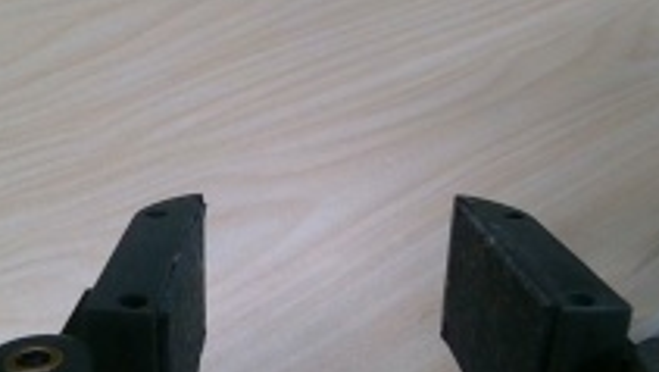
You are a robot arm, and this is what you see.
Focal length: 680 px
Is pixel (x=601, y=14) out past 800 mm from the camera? no
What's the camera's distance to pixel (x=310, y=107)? 287 mm
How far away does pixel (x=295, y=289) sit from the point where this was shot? 226 mm
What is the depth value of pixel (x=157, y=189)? 244 mm
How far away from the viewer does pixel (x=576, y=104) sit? 322 mm
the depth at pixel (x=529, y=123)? 307 mm
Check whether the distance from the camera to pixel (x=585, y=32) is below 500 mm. yes
